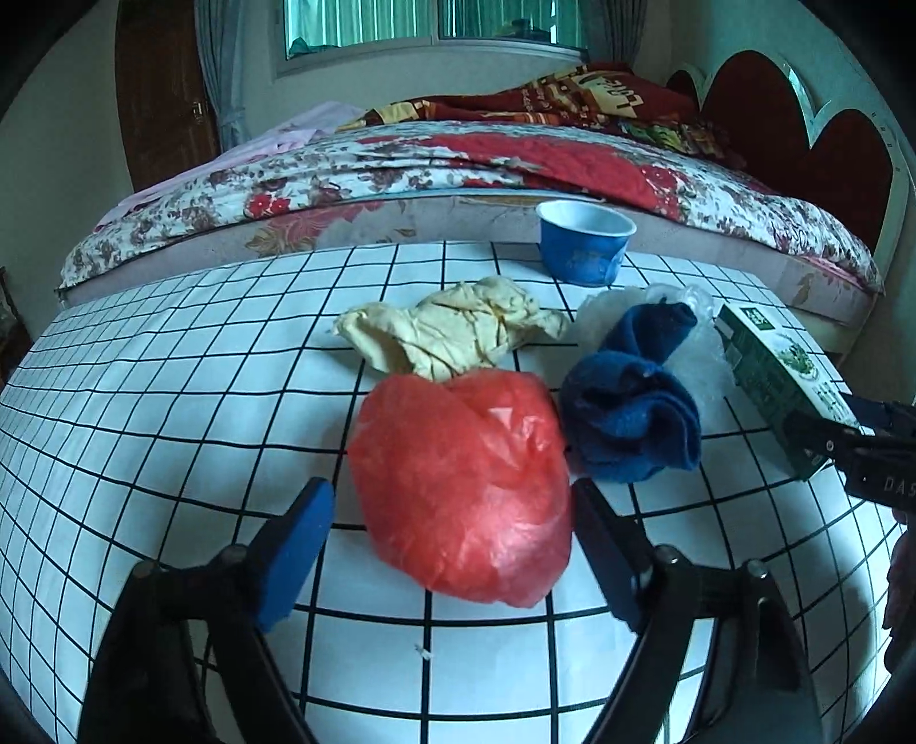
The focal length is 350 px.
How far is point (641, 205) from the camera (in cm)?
32.4
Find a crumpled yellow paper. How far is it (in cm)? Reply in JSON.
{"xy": [453, 332], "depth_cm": 16.9}
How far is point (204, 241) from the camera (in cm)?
35.1
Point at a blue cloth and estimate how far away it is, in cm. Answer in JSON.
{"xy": [636, 418], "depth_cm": 11.0}
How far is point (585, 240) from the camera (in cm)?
22.5
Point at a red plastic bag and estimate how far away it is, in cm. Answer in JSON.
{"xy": [464, 487], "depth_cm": 9.2}
